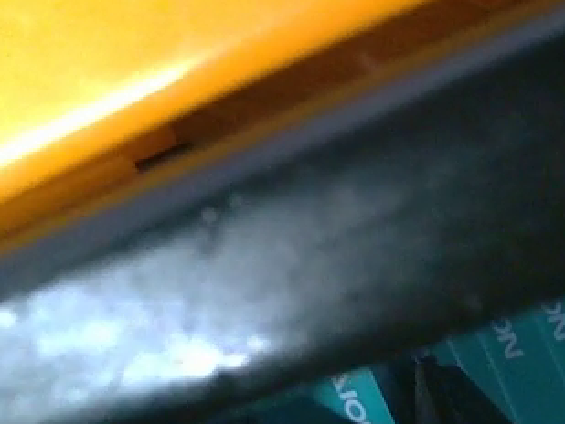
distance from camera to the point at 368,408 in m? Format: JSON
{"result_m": 0.099}
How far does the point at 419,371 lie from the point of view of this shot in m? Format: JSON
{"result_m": 0.092}
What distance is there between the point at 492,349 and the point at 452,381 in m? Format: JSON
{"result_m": 0.011}
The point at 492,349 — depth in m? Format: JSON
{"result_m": 0.094}
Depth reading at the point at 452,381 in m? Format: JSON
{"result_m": 0.087}
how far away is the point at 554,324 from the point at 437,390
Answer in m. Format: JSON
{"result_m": 0.018}
